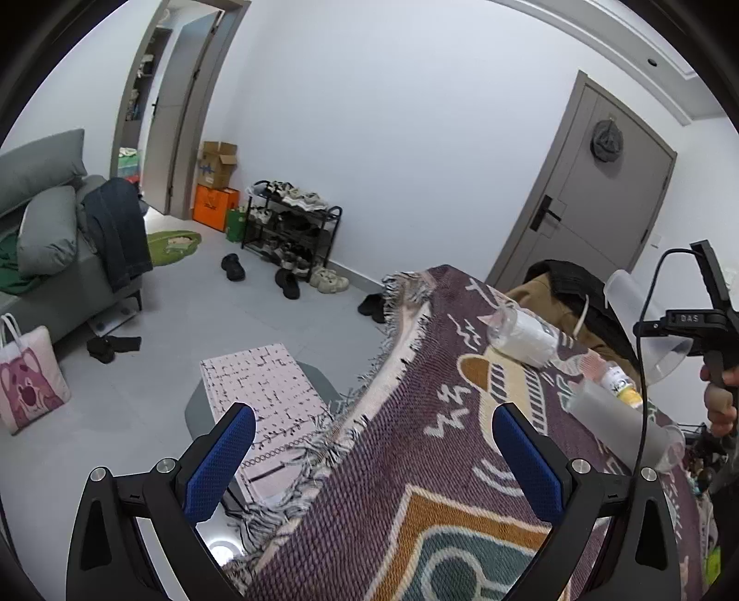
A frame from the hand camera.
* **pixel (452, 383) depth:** 29.6 cm
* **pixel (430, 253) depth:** 176.0 cm
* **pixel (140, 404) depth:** 77.2 cm
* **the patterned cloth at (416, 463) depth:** 19.8 cm
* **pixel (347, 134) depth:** 155.6 cm
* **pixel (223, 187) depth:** 195.5 cm
